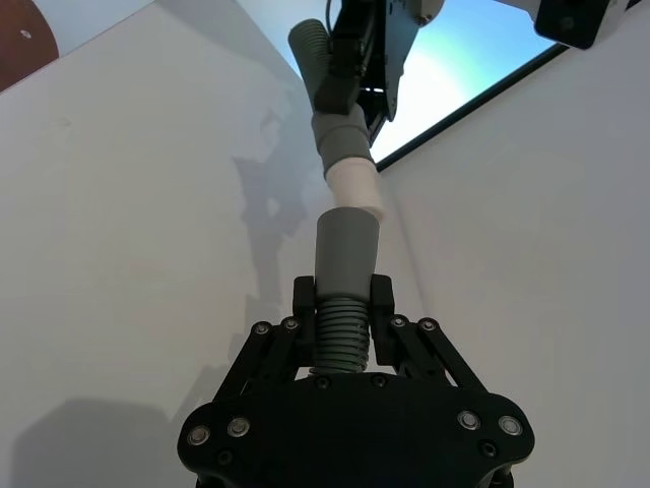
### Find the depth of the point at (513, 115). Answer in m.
0.908 meters.

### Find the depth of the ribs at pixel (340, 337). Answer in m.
0.160 meters.

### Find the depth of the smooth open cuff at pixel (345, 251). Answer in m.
0.170 meters.

